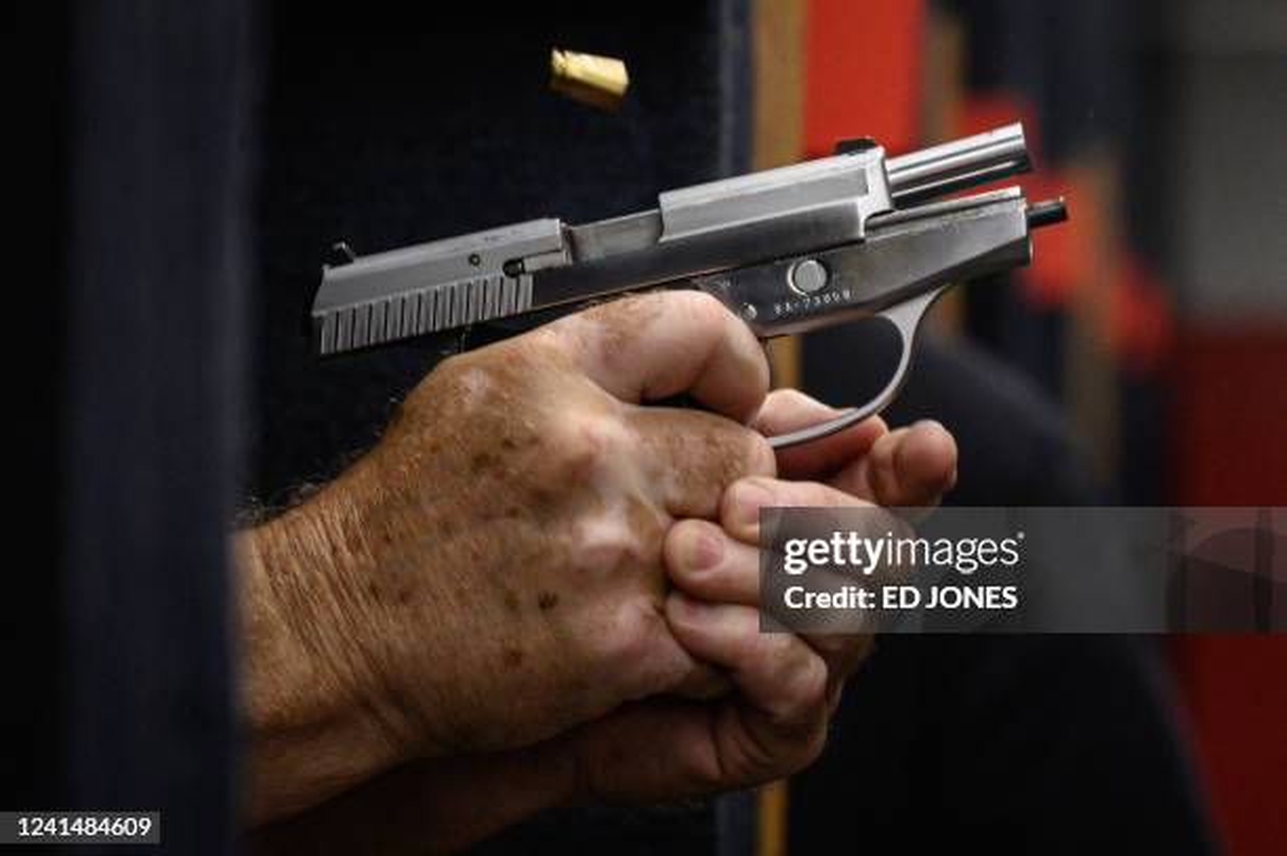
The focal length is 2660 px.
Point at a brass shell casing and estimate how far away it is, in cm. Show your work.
Location: (587, 78)
Endpoints: (549, 66), (625, 89)
Size in the image = √((625 − 549)² + (89 − 66)²) = 79 px
True size ≈ 1.9 cm
Depth = focal length × true size / size in the image = 2660 × 1.9 / 79 = 64.0 cm
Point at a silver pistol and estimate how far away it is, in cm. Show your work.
Location: (722, 251)
Endpoints: (318, 301), (1063, 213)
Size in the image = √((1063 − 318)² + (301 − 213)²) = 750 px
True size ≈ 17.0 cm
Depth = focal length × true size / size in the image = 2660 × 17.0 / 750 = 60.3 cm
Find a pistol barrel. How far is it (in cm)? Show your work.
Location: (957, 165)
Endpoints: (890, 184), (1025, 146)
Size in the image = √((1025 − 890)² + (184 − 146)²) = 140 px
True size ≈ 3.1 cm
Depth = focal length × true size / size in the image = 2660 × 3.1 / 140 = 58.9 cm
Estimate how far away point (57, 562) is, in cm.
36.4
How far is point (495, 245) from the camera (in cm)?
61.0
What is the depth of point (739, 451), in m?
0.584
